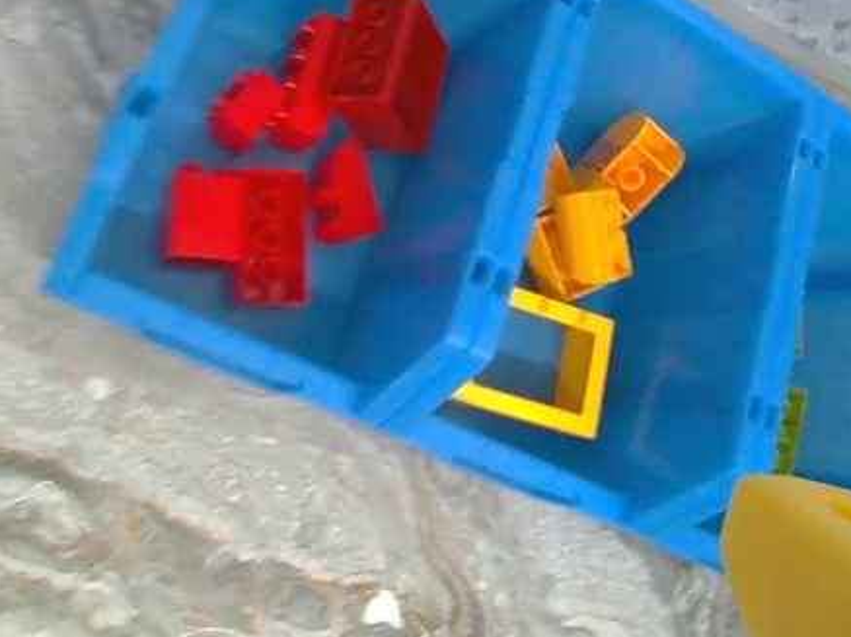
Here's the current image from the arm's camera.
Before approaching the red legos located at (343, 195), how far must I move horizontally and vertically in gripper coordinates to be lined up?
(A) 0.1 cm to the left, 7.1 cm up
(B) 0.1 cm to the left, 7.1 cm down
(B) 0.1 cm to the left, 7.1 cm down
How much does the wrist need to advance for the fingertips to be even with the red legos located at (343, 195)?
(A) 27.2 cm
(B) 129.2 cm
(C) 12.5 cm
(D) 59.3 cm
(A) 27.2 cm
